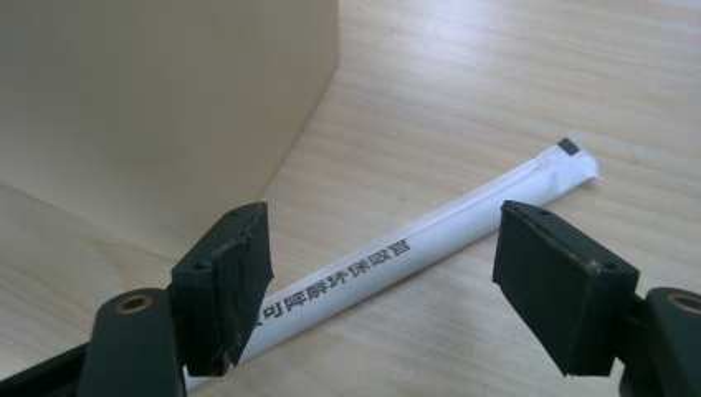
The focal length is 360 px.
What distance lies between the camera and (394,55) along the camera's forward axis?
0.19 metres

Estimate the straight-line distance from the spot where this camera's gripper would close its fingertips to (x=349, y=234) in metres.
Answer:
0.04

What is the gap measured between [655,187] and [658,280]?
0.133 feet

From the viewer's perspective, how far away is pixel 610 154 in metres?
0.16

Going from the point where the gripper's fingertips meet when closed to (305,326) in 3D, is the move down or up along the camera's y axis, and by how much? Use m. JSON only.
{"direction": "down", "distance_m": 0.040}

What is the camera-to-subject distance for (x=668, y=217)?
14.3 cm

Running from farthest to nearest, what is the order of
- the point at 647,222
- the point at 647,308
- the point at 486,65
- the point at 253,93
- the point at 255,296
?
the point at 486,65 > the point at 647,222 > the point at 253,93 > the point at 255,296 > the point at 647,308

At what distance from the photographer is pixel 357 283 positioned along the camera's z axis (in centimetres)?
13.6

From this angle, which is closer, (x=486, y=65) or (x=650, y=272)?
(x=650, y=272)

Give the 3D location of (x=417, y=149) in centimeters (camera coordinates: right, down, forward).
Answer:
(3.0, -2.2, 16.2)

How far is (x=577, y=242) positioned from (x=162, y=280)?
0.464 ft

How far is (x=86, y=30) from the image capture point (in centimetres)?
6.4

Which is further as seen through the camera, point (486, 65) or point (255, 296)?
point (486, 65)

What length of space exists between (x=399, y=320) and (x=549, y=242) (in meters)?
0.07

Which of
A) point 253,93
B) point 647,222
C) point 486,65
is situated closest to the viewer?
point 253,93

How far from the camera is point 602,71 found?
0.18 meters

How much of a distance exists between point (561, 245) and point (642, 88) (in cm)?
15.1

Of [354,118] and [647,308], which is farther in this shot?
[354,118]

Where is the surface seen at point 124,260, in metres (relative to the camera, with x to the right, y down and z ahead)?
(-0.092, 0.026, 0.147)

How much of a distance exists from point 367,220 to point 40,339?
133 millimetres

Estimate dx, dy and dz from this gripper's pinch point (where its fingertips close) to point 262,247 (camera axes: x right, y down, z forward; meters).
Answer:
(-0.031, 0.006, -0.021)

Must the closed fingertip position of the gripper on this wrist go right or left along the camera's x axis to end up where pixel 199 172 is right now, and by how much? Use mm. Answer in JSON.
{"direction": "left", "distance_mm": 56}

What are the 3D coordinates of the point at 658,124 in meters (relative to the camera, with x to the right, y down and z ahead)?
(0.140, -0.033, 0.162)

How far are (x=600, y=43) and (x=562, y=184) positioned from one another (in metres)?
0.10

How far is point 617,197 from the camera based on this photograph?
0.485 feet

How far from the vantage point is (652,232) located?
0.14 metres

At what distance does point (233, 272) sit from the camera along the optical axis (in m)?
0.07
